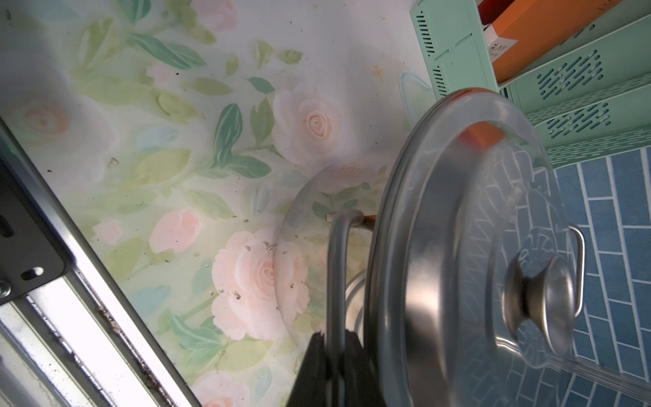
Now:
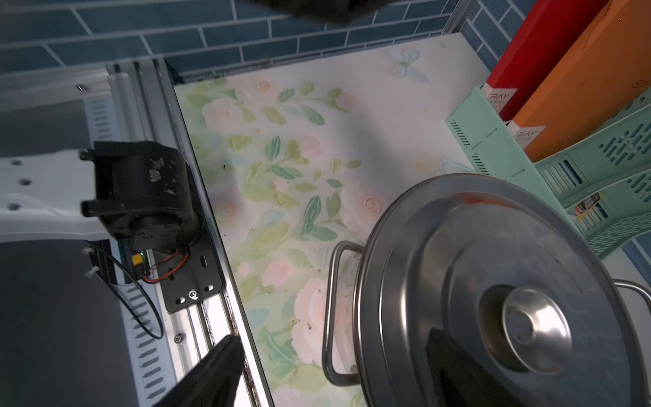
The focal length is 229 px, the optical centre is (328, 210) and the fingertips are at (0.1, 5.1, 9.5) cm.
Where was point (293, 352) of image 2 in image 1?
[216, 332]
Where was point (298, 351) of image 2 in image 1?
[224, 329]
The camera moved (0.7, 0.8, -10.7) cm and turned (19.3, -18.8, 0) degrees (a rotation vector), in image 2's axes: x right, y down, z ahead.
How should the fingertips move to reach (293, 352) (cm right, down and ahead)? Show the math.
Match in image 1: (216, 332)
Lens distortion: small
Without the rotation = (216, 332) rotated by (-19.3, 18.8, 0) degrees = (282, 434)
Disparity in y = 434 − 352 = 82 px
Pixels from centre = 434 − 210 = 224 px
Depth = (focal length × move down − pixels from centre × move ahead) / disparity = (229 × 0.8 − 224 × (-10.7)) / 82 = (183.2 − (-2396.8)) / 82 = 2580 / 82 = 31.5 cm
Right of the camera ≈ -4.9 cm
Down from the camera ≈ 18.3 cm
From the fingertips = (right, down, depth) − fingertips = (-4.9, 18.3, 31.5) − (0.1, 5.1, 9.5) = (-5.0, 13.2, 22.0) cm
Between the fingers? no
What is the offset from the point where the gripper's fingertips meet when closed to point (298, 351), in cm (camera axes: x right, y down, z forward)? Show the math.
Match in image 1: (224, 329)
Lens distortion: small
Without the rotation = (224, 329) rotated by (-19.3, 18.8, 0) degrees = (290, 432)
Disparity in y = 432 − 351 = 81 px
Pixels from centre = 432 − 210 = 222 px
Depth = (focal length × move down − pixels from centre × move ahead) / disparity = (229 × 0.8 − 222 × (-10.7)) / 81 = (183.2 − (-2375.4)) / 81 = 2558.6 / 81 = 31.6 cm
Right of the camera ≈ -4.1 cm
Down from the camera ≈ 18.2 cm
From the fingertips = (right, down, depth) − fingertips = (-4.1, 18.2, 31.6) − (0.1, 5.1, 9.5) = (-4.2, 13.1, 22.1) cm
Between the fingers? no
